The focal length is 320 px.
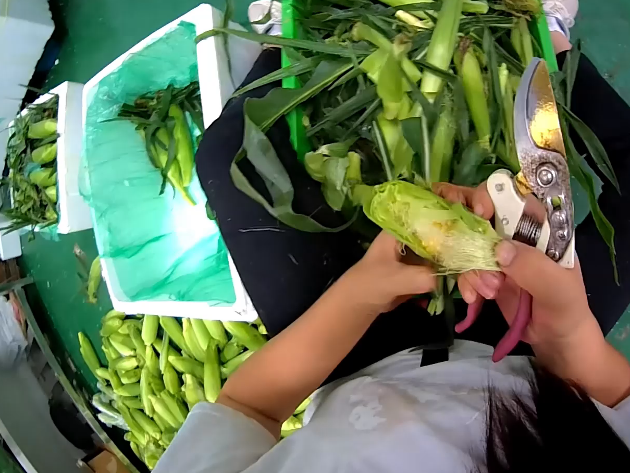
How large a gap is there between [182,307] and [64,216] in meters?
0.510

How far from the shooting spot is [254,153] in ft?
1.175

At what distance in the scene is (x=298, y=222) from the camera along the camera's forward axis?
1.176 feet

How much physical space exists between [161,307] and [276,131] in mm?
446

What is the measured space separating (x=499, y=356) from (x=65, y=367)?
8.322 feet

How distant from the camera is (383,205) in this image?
0.645 feet

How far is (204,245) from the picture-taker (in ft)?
2.924

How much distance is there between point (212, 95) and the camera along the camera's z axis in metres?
0.486

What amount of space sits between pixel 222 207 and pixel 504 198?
1.049ft

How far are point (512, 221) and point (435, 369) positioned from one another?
0.206 m

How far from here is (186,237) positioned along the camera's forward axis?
0.896 meters

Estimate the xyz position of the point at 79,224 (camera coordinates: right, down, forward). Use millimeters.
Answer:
(-653, -17, 713)

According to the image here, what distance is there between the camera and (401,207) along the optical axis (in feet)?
0.625

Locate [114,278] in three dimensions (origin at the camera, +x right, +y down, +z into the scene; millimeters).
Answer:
(-505, 114, 692)

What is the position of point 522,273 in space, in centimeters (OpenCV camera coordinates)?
(11.6, 2.3, 15.1)

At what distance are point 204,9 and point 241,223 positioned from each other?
0.419 metres

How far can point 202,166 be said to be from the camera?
15.48 inches

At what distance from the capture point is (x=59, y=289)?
1362 mm
